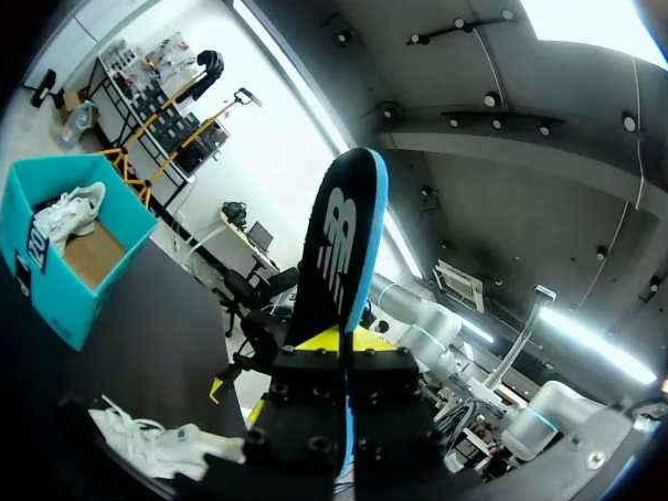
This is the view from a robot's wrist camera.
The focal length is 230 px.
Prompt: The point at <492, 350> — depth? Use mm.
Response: approximately 4587 mm

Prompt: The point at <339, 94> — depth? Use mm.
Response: approximately 2873 mm

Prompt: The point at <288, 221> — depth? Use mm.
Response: approximately 3517 mm

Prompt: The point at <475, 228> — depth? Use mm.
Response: approximately 3609 mm

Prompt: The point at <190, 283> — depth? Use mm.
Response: approximately 760 mm

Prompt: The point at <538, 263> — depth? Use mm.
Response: approximately 2622 mm

